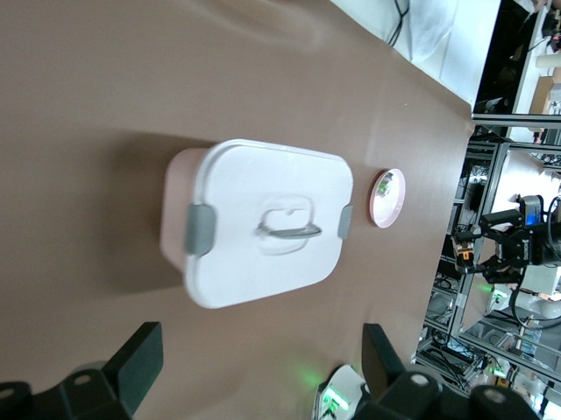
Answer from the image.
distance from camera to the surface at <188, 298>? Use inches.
24.6

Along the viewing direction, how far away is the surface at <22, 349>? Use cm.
45.5

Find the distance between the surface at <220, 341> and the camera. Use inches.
27.7

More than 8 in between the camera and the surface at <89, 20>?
Yes

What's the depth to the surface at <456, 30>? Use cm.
113.7

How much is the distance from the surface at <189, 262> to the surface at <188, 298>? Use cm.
22.2

